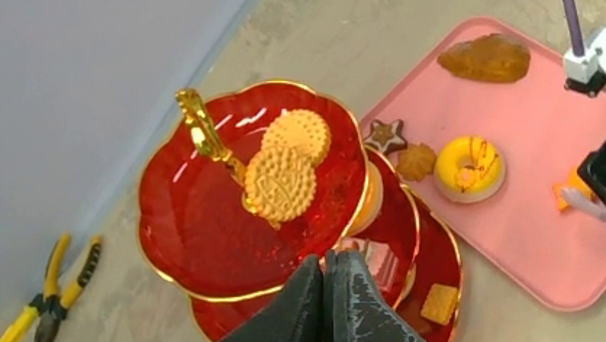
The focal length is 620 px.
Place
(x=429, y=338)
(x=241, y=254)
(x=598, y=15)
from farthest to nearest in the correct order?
(x=598, y=15)
(x=429, y=338)
(x=241, y=254)

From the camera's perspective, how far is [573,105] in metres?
0.610

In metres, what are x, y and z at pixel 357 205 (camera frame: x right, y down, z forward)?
(0.033, 0.020, 0.373)

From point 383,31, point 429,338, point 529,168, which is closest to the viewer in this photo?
point 429,338

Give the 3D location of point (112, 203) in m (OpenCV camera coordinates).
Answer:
(-0.227, 0.039, 0.777)

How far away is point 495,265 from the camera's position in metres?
0.567

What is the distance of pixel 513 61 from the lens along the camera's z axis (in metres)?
0.647

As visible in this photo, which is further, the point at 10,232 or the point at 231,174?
the point at 10,232

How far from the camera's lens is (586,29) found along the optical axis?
0.649 metres

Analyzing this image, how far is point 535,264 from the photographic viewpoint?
55.3 cm

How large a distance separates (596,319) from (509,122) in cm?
21.5

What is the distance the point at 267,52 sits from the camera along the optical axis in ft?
2.625

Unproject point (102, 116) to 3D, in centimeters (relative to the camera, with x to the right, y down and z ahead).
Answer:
(-23.4, -6.4, 75.8)

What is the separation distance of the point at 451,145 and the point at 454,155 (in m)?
0.011

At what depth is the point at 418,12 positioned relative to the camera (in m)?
0.744

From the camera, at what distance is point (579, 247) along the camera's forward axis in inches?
21.51

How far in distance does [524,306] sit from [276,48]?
0.441 meters

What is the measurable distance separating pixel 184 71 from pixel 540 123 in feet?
1.494

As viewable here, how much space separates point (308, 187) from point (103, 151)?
0.441 m

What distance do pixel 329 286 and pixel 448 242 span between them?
46.0 centimetres

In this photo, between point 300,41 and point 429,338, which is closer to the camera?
point 429,338

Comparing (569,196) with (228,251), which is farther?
(569,196)

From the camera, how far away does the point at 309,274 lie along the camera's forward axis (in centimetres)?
12.7
